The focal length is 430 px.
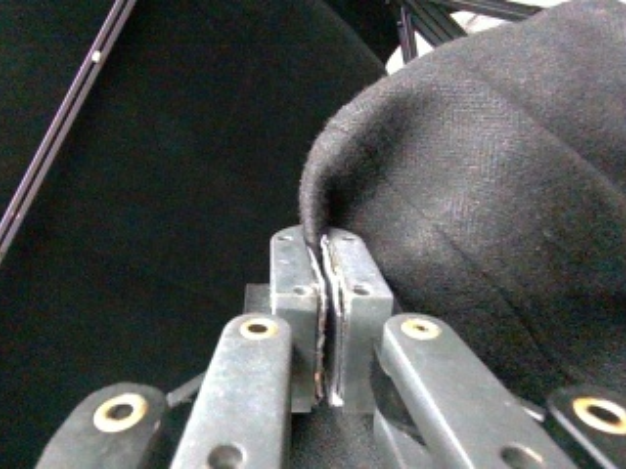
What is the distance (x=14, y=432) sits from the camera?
108.1 cm

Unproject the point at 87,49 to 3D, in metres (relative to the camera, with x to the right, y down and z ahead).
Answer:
(-0.566, -0.464, 1.012)

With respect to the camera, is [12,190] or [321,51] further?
[321,51]

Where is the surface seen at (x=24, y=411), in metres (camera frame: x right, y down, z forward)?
(-0.786, 0.483, 1.085)

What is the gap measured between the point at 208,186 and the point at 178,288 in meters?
0.320

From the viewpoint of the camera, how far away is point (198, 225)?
4.130 ft

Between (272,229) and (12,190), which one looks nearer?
(12,190)

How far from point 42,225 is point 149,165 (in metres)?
0.318

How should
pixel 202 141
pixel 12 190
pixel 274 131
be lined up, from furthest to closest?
1. pixel 274 131
2. pixel 202 141
3. pixel 12 190

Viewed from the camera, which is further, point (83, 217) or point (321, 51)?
point (321, 51)

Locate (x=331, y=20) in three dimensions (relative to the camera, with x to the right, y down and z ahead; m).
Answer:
(0.058, -0.697, 1.388)

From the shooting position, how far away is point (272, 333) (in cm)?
7.3

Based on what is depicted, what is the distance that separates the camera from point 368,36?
5.163 ft

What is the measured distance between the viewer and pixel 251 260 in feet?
4.513

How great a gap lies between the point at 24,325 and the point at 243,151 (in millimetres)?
776

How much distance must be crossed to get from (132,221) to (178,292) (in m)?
0.257

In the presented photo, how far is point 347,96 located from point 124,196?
814mm

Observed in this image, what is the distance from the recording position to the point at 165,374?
1.280m

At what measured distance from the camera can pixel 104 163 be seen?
108.9cm

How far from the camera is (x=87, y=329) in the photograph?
1.134m

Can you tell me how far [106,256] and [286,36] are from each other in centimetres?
86.0

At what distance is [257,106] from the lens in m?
1.305

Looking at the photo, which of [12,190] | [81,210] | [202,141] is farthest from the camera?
[202,141]
